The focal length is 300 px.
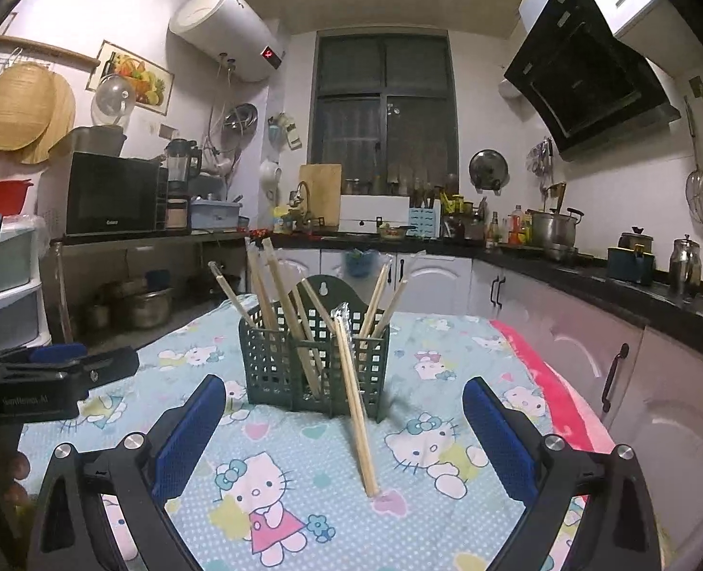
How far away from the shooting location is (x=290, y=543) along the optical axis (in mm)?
152

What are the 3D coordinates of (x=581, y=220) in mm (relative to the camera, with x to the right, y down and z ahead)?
(1190, -352, 1147)

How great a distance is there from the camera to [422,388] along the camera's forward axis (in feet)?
1.326

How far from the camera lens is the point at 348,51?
6.632 ft

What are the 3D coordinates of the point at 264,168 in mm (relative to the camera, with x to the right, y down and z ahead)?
(-605, -827, 1889)

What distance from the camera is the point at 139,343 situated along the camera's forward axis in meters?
0.836

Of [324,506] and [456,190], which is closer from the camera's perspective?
[324,506]

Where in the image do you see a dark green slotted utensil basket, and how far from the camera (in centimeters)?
(316, 366), 33.4 centimeters

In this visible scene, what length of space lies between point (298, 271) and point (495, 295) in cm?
103.8

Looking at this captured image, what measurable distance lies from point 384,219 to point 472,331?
5.020 feet

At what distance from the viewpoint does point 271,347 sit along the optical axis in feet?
1.098

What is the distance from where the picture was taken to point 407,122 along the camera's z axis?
2044mm

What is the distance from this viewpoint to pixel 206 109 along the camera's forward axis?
1503mm

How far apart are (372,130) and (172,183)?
1.653 m

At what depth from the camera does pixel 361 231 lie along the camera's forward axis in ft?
6.936

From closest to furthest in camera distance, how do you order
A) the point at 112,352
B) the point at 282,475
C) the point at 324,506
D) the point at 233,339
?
the point at 112,352 < the point at 324,506 < the point at 282,475 < the point at 233,339

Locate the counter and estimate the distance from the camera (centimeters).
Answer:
[298, 500], 20.0 centimeters

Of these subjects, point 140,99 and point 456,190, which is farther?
point 456,190

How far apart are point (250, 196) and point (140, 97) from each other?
105.5cm
